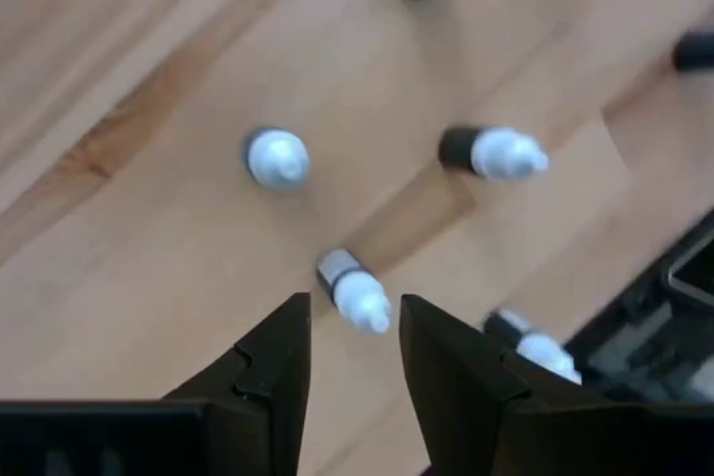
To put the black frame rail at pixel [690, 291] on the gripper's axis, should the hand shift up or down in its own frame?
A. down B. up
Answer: A. down
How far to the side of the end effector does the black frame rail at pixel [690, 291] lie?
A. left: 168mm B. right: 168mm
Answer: B. right: 168mm
